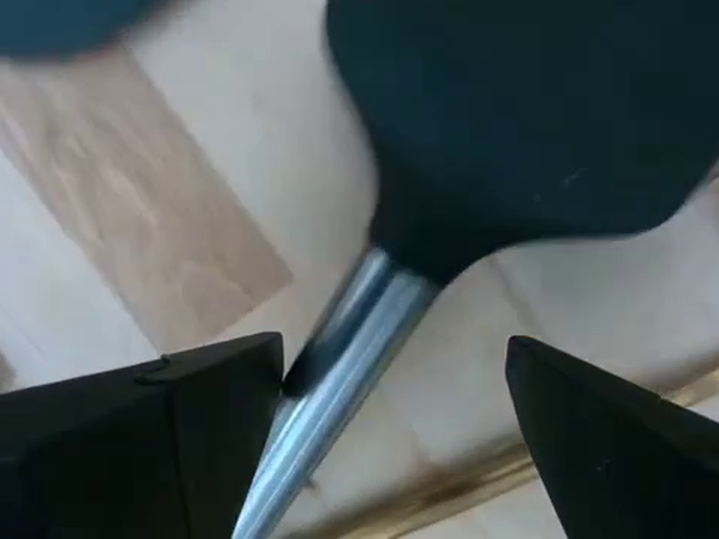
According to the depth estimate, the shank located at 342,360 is 103 millimeters from the camera.
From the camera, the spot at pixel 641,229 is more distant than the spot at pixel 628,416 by 41 millimeters.
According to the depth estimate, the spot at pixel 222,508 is 71 millimeters from the camera.
